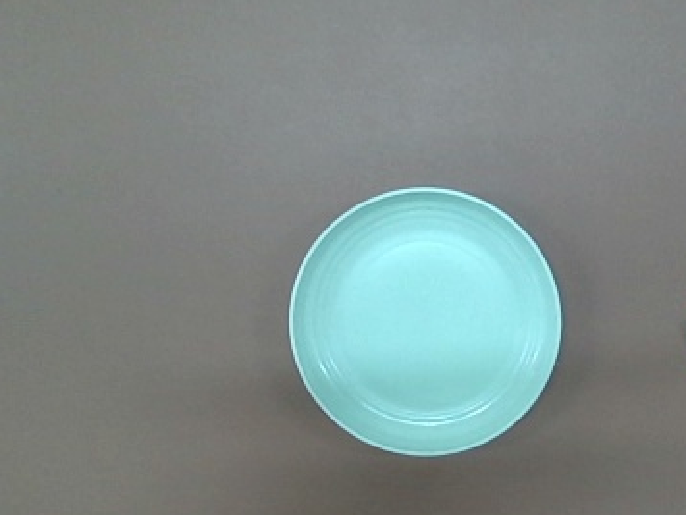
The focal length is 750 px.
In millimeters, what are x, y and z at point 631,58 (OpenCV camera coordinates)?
(207, -143, 529)

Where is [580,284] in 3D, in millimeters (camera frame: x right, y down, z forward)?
(179, 20, 545)

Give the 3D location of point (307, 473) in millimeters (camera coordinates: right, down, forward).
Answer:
(-28, 171, 585)

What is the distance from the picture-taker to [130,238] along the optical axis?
1.934 ft

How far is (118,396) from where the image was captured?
60.1 centimetres

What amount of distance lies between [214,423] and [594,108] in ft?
1.23

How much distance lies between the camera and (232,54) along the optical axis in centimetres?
56.9

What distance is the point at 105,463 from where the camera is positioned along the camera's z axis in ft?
1.99

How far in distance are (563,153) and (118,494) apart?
43.7cm

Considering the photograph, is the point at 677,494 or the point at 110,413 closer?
the point at 677,494

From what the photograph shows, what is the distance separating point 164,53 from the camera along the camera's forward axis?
1.887 ft

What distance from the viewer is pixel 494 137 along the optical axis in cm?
54.7

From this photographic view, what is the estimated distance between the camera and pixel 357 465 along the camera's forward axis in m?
0.58

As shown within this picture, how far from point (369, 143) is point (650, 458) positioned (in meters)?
0.32

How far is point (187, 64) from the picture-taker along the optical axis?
573mm

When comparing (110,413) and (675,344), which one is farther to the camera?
(110,413)

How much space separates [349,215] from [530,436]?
21.9 centimetres

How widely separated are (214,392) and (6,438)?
0.568 feet

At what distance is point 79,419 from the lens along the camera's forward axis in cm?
60.6

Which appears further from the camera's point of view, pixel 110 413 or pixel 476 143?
pixel 110 413

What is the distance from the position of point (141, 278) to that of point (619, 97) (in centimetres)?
38.0
